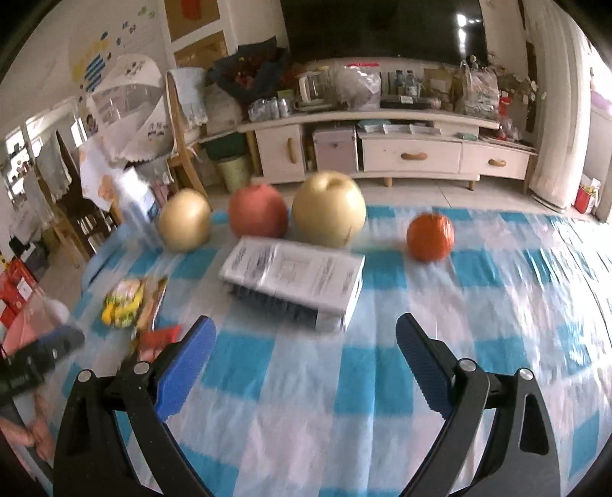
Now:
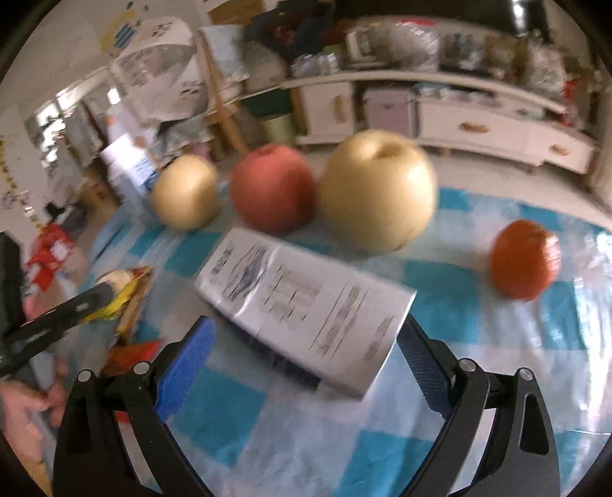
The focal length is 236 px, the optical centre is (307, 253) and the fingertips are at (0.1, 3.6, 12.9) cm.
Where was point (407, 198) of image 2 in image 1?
[348, 210]
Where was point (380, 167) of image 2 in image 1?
[330, 192]
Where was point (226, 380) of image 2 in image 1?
[244, 338]
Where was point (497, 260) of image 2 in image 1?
[411, 239]
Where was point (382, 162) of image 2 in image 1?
[331, 189]
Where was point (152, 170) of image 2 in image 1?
[152, 202]
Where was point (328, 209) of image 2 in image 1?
[298, 222]
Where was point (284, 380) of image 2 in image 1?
[287, 328]
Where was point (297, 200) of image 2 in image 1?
[277, 220]
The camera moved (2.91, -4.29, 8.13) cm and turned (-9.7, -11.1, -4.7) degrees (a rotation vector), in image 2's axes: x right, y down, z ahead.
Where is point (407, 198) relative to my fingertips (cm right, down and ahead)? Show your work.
Match in image 1: (348, 210)
Lens distortion: too large to triangulate
Depth by eye ≈ 11.9 cm
Right of the camera ≈ 5.5 cm
Down from the camera ≈ -3.0 cm
Offset = (right, down, depth) − fingertips = (5.5, -3.0, 11.9) − (0.1, 3.6, 12.9) = (5.4, -6.6, -1.0) cm
Would closing now pinch that exact spot? no
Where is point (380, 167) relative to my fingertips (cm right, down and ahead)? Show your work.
Match in image 1: (330, 192)
Lens distortion: too large to triangulate
Depth by eye ≈ 11.8 cm
Right of the camera ≈ 3.9 cm
Down from the camera ≈ -4.7 cm
Offset = (right, down, depth) − fingertips = (3.9, -4.7, 11.8) − (0.1, 3.6, 12.9) = (3.8, -8.3, -1.1) cm
Would closing now pinch that exact spot? no
